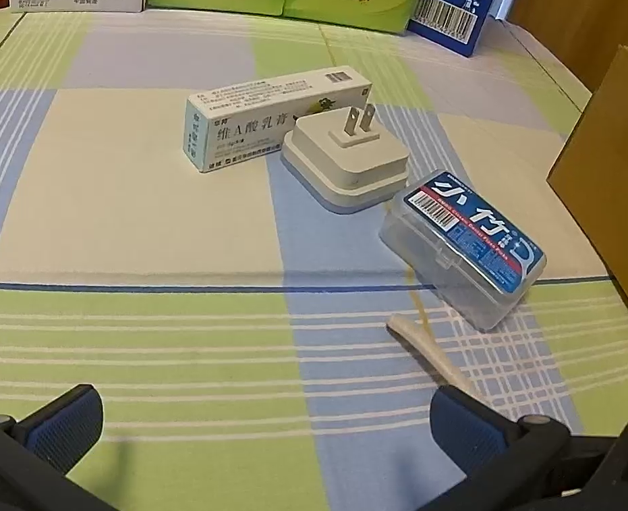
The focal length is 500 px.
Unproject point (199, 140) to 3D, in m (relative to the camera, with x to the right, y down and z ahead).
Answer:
(-0.063, -0.064, 0.269)

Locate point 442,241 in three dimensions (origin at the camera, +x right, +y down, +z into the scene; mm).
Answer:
(64, -7, 247)

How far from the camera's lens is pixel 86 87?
313 millimetres

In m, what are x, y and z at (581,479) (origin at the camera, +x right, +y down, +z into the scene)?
(0.056, 0.045, 0.086)

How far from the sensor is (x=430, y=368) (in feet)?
0.757

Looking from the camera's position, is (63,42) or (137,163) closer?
(137,163)

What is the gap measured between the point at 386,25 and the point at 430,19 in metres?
0.055

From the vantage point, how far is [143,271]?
0.747 ft

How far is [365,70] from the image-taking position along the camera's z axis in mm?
414

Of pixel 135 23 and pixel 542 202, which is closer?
pixel 542 202

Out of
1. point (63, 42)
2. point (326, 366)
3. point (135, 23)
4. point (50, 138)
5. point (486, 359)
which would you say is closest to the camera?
point (326, 366)

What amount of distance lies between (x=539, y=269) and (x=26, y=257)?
0.264 metres

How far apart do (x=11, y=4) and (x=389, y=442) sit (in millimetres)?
468

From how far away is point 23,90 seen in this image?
29.8cm

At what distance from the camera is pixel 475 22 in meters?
0.471

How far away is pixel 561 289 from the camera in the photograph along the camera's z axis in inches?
11.49

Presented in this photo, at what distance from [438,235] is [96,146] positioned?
7.91 inches

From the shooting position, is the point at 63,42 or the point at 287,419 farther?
the point at 63,42

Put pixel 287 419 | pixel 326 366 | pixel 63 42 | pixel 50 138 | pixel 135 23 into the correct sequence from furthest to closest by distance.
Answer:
pixel 135 23, pixel 63 42, pixel 50 138, pixel 326 366, pixel 287 419

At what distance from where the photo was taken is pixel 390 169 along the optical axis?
0.287 metres

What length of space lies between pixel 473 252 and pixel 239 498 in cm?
15.9

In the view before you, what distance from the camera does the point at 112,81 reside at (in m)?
0.324

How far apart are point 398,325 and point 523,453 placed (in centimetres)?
15.6
